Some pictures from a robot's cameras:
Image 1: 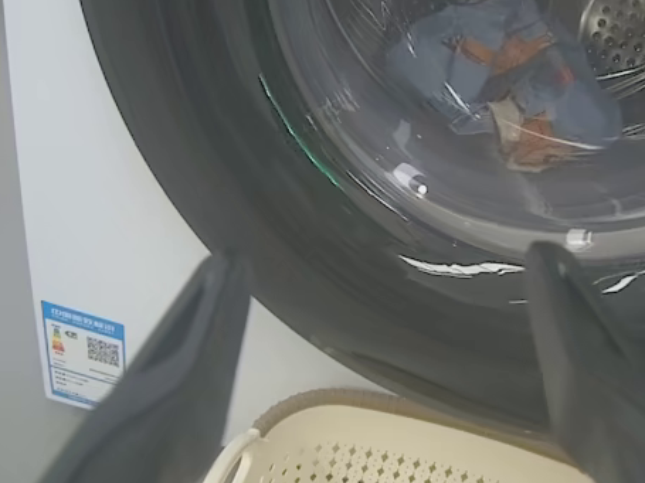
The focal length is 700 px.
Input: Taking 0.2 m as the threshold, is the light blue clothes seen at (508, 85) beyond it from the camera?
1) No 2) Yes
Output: 2) Yes
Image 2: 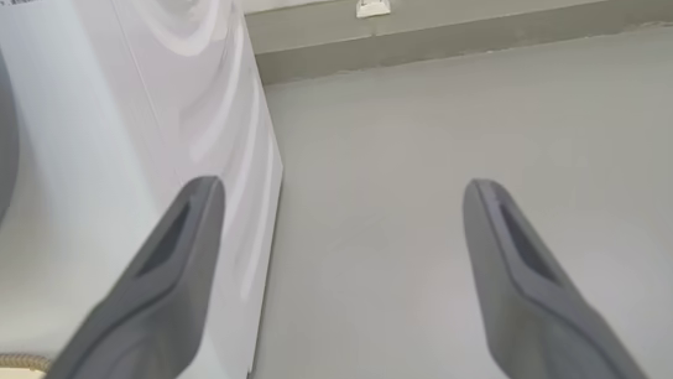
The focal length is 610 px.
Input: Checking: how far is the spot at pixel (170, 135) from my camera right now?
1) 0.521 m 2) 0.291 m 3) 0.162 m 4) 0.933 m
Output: 1) 0.521 m
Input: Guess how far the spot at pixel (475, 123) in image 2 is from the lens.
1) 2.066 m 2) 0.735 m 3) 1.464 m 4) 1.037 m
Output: 4) 1.037 m
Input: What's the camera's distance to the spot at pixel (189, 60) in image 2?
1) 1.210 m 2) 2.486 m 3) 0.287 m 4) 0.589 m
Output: 4) 0.589 m
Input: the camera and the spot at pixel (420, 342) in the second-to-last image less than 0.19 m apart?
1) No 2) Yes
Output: 1) No
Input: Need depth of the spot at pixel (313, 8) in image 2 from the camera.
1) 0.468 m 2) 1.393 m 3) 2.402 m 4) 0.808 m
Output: 2) 1.393 m
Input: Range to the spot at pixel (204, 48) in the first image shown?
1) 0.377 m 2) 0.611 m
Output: 1) 0.377 m
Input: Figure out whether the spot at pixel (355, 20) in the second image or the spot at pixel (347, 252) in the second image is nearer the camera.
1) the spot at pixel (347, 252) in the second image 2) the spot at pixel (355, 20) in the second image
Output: 1) the spot at pixel (347, 252) in the second image
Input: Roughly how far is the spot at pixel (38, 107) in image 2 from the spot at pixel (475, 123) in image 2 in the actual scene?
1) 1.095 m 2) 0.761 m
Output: 2) 0.761 m
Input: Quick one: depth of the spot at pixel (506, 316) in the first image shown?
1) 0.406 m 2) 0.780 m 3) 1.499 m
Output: 1) 0.406 m
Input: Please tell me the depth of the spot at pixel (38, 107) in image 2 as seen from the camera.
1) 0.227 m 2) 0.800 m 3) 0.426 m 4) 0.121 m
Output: 3) 0.426 m
